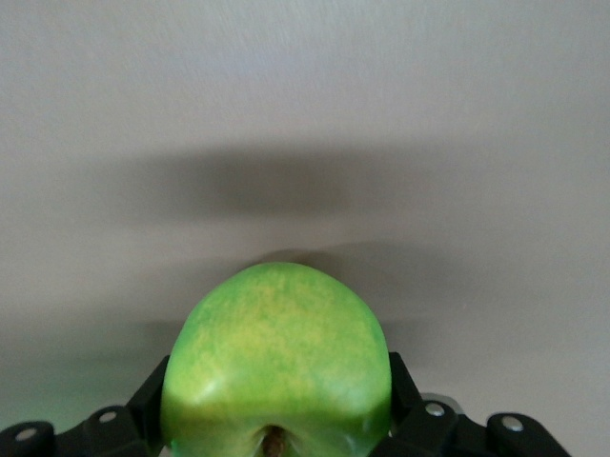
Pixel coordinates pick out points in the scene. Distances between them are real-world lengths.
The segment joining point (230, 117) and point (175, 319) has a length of 4.0 inches.
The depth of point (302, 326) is 4.4 inches.
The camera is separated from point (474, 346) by 7.2 inches.
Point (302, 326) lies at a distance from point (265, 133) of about 3.0 inches.
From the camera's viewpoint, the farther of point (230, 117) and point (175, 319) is point (175, 319).
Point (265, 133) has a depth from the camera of 5.7 inches.
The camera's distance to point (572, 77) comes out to 5.3 inches.
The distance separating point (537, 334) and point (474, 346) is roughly 1.2 inches.
